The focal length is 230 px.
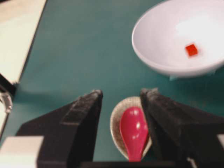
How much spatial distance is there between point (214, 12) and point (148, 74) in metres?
0.14

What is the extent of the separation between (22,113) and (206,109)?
0.30 metres

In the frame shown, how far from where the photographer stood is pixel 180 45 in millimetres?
371

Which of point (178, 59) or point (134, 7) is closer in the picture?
point (178, 59)

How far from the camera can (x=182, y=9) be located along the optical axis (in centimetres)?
36.7

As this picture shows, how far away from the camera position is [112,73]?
0.40 metres

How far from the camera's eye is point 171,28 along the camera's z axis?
377 mm

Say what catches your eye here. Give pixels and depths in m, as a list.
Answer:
- bowl [164,42]: 0.375 m

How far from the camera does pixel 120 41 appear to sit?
0.45 metres

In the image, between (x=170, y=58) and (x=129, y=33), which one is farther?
(x=129, y=33)

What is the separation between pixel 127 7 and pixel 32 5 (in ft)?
0.99

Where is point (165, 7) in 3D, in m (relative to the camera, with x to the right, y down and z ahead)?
(0.089, -0.128, 0.367)

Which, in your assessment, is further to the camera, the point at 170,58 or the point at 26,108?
the point at 26,108

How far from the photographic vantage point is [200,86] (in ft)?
1.08

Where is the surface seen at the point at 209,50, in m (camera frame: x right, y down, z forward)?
(0.151, -0.056, 0.348)

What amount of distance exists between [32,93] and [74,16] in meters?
0.23

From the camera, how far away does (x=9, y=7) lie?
68.9cm

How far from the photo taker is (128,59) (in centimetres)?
40.9
